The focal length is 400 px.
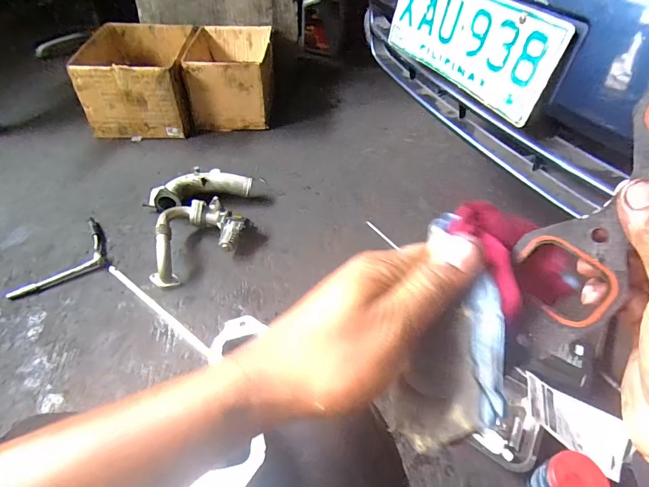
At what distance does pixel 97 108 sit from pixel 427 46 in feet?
3.752

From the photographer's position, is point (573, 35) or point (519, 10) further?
point (519, 10)

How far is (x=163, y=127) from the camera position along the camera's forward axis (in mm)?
1432

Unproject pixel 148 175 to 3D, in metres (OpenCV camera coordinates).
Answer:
(-0.583, -0.225, 1.330)

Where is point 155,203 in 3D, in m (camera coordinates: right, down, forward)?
(-0.491, -0.115, 1.167)

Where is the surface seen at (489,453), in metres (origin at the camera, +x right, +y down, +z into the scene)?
(0.312, 0.395, 0.747)

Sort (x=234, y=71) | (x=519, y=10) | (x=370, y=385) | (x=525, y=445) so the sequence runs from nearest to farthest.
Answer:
(x=370, y=385) → (x=519, y=10) → (x=525, y=445) → (x=234, y=71)

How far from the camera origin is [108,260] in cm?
106.2

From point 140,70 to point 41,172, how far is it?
1.485 feet

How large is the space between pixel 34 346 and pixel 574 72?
114.0 cm

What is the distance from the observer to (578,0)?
0.488 m

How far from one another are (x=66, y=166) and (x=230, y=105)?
58.0 cm

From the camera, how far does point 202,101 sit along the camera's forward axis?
143.5 cm

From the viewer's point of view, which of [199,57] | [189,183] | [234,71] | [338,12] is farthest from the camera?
[338,12]

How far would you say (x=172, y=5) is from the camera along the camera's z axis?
154.4 centimetres

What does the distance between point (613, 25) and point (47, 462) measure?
0.655 meters

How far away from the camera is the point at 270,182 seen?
1317 millimetres

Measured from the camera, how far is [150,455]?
204 millimetres

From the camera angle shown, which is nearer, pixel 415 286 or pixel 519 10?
pixel 415 286

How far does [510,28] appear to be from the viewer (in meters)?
0.587

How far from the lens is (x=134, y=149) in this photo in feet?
4.722

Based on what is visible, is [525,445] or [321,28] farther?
[321,28]

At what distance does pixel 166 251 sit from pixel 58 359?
32.6 centimetres
